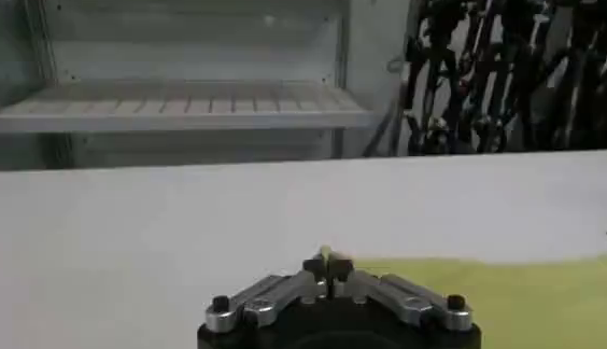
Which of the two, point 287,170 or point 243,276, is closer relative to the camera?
point 243,276

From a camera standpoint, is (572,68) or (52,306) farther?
(572,68)

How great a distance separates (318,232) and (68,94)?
0.951 m

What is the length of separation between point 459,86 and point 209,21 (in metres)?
0.756

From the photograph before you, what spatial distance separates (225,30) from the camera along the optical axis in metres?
1.103

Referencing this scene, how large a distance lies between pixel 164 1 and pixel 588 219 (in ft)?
3.685

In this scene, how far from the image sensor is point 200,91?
1.039 meters

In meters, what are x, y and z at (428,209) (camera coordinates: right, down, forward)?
(0.130, 0.037, 0.368)

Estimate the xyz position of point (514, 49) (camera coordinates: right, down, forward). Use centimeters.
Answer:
(66.3, -39.3, 110.6)

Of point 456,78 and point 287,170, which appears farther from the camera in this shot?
point 456,78

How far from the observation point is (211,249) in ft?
0.965

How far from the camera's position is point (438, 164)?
18.87 inches

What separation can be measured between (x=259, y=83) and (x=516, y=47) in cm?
81.6

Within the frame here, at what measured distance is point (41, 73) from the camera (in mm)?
1030

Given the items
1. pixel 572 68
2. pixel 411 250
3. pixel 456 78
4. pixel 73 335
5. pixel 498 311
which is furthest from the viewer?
pixel 572 68

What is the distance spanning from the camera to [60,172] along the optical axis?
0.403 metres

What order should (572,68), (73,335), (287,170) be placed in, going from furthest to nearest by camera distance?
(572,68) → (287,170) → (73,335)

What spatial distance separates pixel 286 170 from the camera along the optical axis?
1.425 ft

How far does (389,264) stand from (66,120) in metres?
0.801

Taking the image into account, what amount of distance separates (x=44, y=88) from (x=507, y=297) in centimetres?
120.0

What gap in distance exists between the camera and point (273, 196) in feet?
1.245

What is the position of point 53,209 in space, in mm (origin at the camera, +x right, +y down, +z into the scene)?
(-239, 33, 337)

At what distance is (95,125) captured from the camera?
2.631 feet
